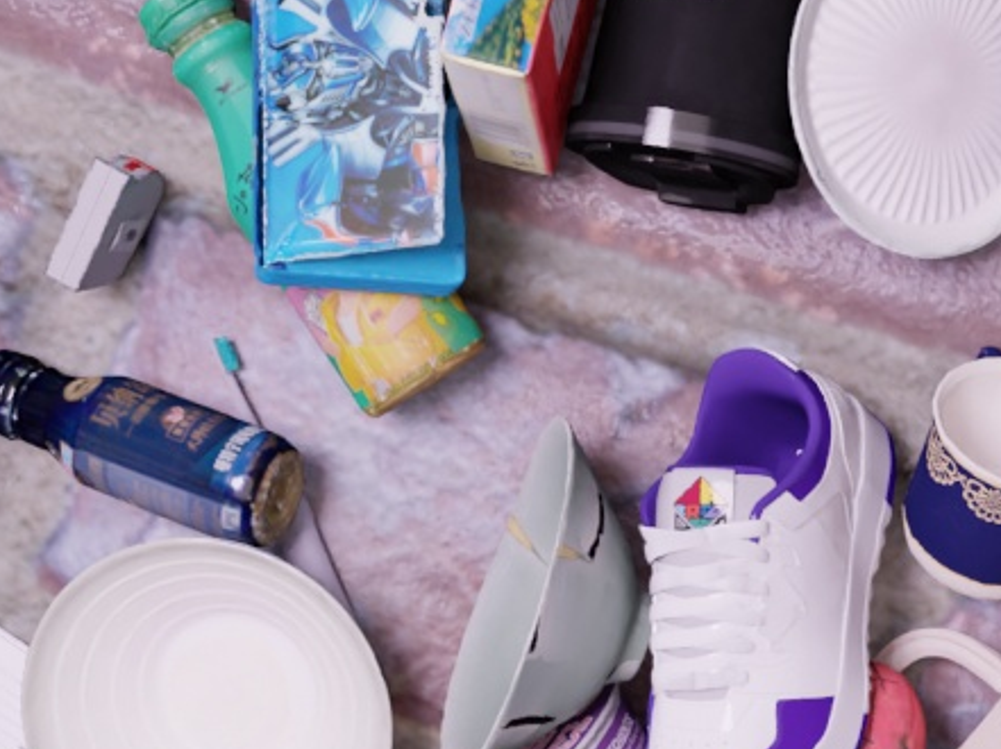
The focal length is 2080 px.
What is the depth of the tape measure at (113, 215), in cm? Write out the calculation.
Endpoints: (134, 157), (75, 291)
True size ≈ 6.8 cm
Apparent size = √((134 − 75)² + (291 − 157)²) = 146 px
Distance from the camera = focal length × true size ÷ apparent size = 2080 × 6.8 ÷ 146 = 96.9 cm
